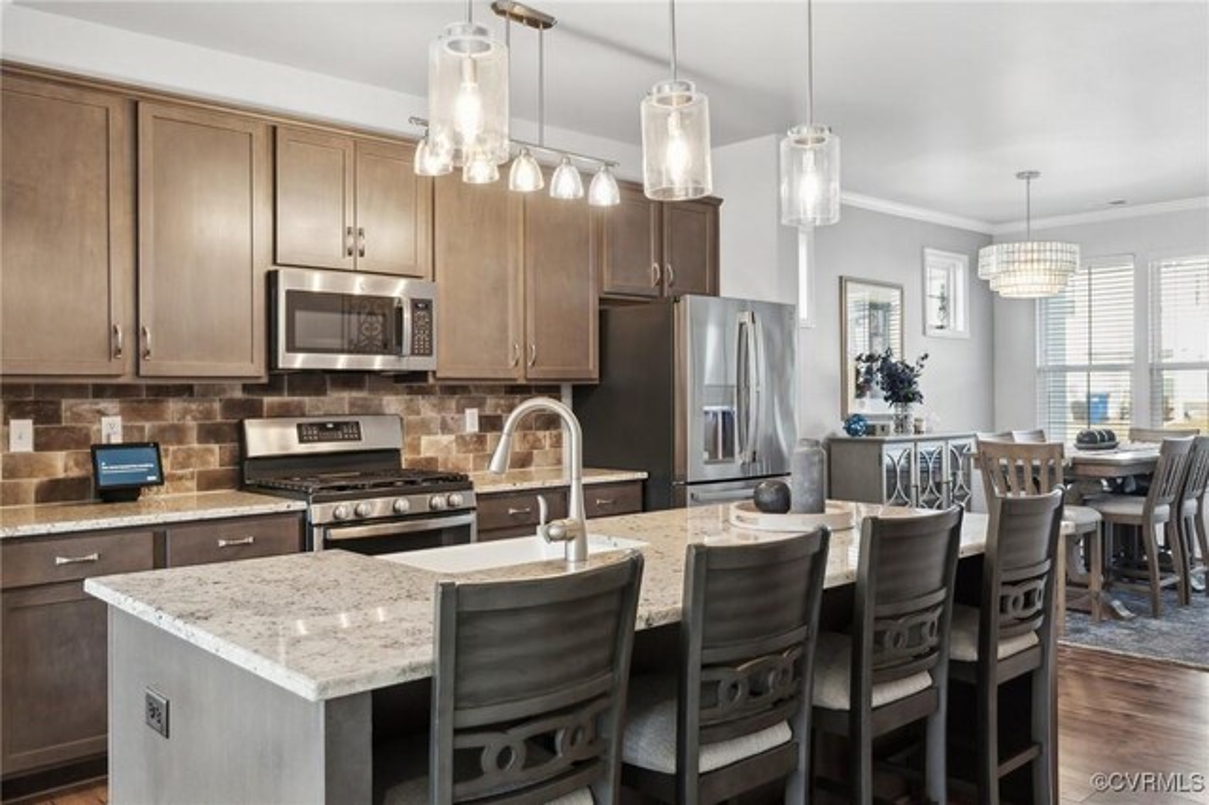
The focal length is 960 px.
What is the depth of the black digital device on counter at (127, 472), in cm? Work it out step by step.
Edge pixels: (92, 472), (164, 473)
Real size ≈ 26.0 cm
Size in the image = √((164 - 92)² + (473 - 472)²) = 72 px
Depth = focal length × real size / size in the image = 960 × 26.0 / 72 = 346.7 cm
